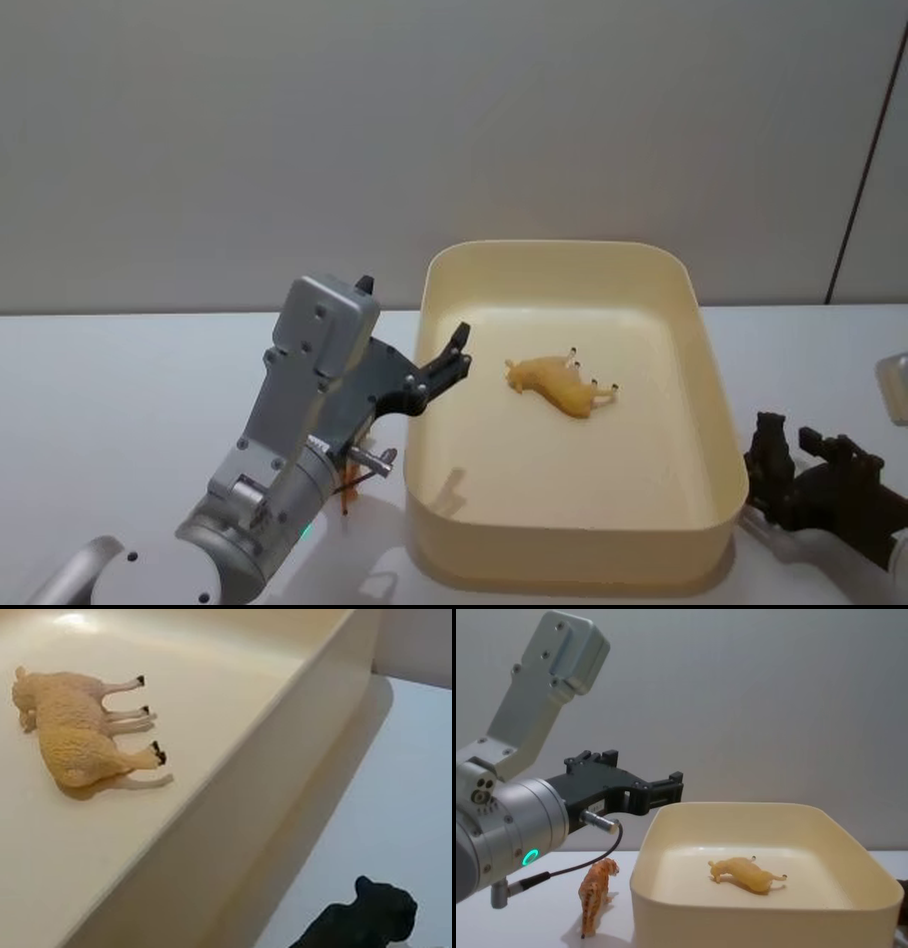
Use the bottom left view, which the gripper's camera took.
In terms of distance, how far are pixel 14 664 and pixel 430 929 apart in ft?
0.95

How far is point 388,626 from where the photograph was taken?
0.34 metres

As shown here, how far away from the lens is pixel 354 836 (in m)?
0.25

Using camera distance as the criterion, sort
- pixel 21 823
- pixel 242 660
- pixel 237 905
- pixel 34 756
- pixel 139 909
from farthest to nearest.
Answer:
pixel 242 660
pixel 34 756
pixel 21 823
pixel 237 905
pixel 139 909

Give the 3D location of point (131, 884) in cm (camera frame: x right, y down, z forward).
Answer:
(-2.2, 2.5, 14.1)

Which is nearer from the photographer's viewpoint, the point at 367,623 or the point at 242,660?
the point at 367,623

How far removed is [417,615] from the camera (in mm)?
326

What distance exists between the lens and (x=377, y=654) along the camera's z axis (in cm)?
35.2

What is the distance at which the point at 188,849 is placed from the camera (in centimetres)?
16.6

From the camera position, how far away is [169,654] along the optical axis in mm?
378

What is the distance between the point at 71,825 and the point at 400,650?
0.21 metres

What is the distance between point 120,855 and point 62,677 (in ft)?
0.35

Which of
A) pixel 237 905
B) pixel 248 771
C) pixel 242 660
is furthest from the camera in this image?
pixel 242 660

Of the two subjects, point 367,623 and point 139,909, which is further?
point 367,623

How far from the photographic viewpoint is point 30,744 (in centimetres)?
32.2

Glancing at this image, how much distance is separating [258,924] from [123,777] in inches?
4.36

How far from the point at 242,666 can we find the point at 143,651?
6.5 centimetres

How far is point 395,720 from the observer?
0.31 m

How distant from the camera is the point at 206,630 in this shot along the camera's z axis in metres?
0.38

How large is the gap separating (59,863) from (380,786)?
14.9cm

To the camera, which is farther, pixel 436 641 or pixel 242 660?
pixel 242 660

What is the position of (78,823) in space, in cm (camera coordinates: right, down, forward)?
(-6.6, 2.1, 27.9)

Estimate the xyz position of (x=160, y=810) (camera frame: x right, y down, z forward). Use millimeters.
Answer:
(-30, 15, 280)
